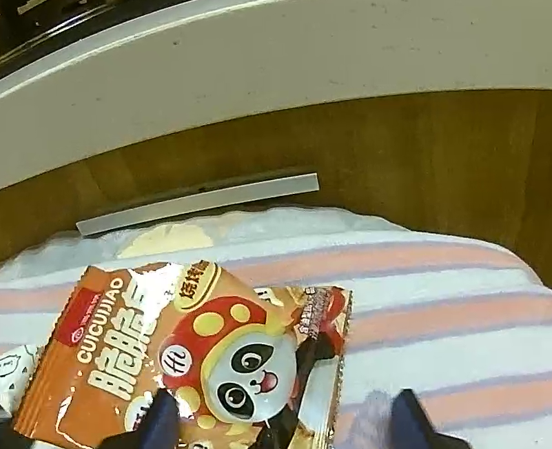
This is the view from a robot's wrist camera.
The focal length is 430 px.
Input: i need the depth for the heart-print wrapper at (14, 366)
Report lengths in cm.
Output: 16.1
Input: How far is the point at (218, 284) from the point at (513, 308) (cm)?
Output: 11.5
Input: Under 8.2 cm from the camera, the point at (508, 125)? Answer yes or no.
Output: No
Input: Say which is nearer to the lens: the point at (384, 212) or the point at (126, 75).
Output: point at (126, 75)
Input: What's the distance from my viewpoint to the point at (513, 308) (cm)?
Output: 14.2
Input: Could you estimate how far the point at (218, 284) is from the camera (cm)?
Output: 16.1
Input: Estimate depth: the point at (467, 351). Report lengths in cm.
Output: 13.3
